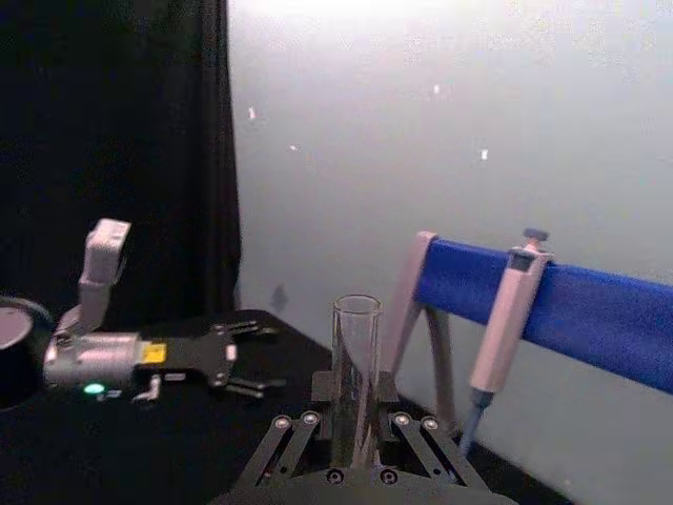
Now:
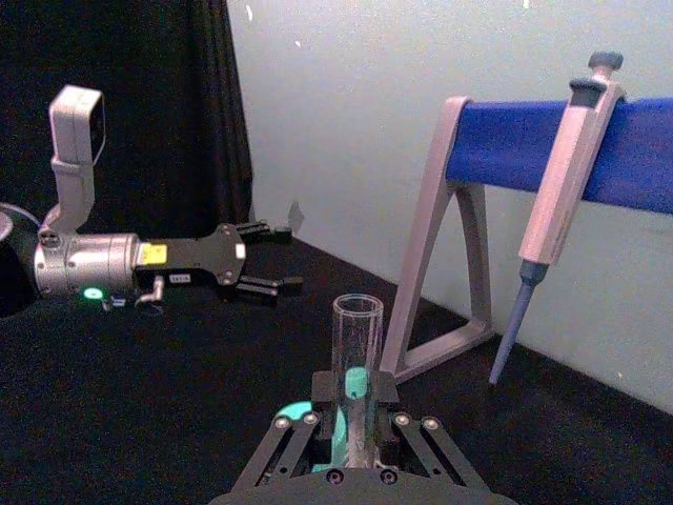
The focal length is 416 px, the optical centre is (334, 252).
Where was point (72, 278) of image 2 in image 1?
[77, 374]
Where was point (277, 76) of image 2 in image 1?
[272, 173]
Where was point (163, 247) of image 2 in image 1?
[162, 347]
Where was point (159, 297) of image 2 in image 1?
[155, 396]
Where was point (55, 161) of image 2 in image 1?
[83, 280]
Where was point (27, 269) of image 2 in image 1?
[37, 364]
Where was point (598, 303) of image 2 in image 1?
[546, 415]
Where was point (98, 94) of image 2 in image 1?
[127, 226]
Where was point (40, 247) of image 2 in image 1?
[53, 346]
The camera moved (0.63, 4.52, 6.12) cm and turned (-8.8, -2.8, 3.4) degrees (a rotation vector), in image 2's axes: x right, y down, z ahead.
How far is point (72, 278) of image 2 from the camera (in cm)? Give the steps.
Same point in image 1: (77, 374)
Lens distortion: small
With the camera's turn undone = (77, 374) rotated by (8.8, 2.8, -3.4) degrees = (118, 318)
Shift in x = 118 - 72 = 46 px
Pixels from centre = 118 - 334 = -216 px
Depth = (focal length · move right - pixels from centre · move ahead) / shift = (416 · 0.63 - (-216) · 6.12) / 46 = (262.08 - (-1321.92)) / 46 = 1584 / 46 = 34.4 cm
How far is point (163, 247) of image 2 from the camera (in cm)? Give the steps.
Same point in image 1: (162, 347)
Lens distortion: small
With the camera's turn undone = (162, 347) rotated by (8.8, 2.8, -3.4) degrees = (193, 289)
Shift in y = 289 - 247 = 42 px
Pixels from centre = 289 - 252 = 37 px
Depth = (focal length · move down - pixels from centre · move ahead) / shift = (416 · 4.52 - 37 · 6.12) / 42 = (1880.32 - 226.44) / 42 = 1653.88 / 42 = 39.4 cm
